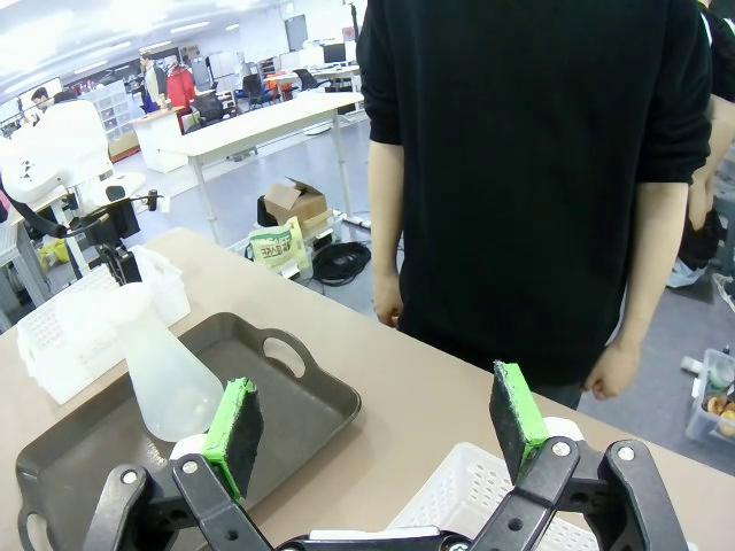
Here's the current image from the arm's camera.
the point at column 204, row 109 depth value: 4.90 m
the point at column 498, row 165 camera range: 0.39 m
3D distance between the point at column 307, row 224 and the point at column 501, row 302: 1.90 m
Euclidean distance the point at column 204, row 109 to the point at column 142, row 103: 1.39 m
the point at column 498, row 165 ↔ the point at column 202, row 226 distance: 3.13 m
farthest of the point at column 307, row 224 and the point at column 142, row 103: The point at column 142, row 103
nearest pick (the point at column 202, row 226, the point at column 633, row 235): The point at column 633, row 235
camera depth of the point at column 501, row 302: 0.48 m
